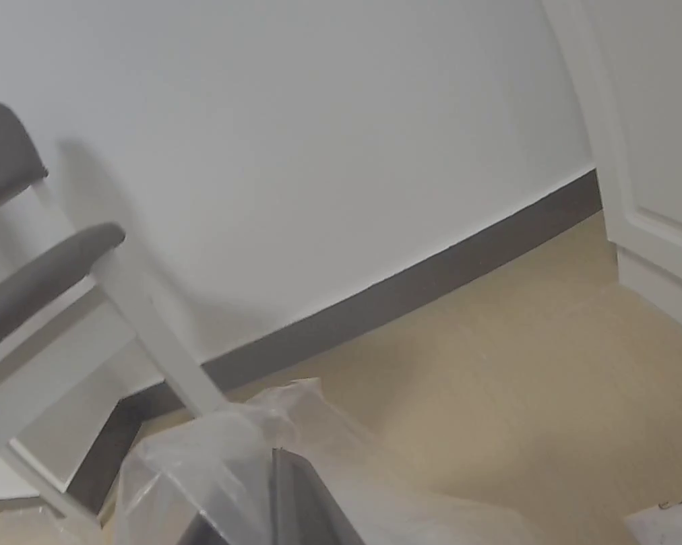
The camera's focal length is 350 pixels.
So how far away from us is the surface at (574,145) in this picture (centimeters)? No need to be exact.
63
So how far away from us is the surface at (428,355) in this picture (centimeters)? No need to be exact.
59
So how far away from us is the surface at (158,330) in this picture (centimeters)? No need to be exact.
26
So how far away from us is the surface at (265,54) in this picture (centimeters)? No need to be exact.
52
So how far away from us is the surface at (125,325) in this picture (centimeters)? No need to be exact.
24
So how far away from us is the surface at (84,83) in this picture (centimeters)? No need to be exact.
48
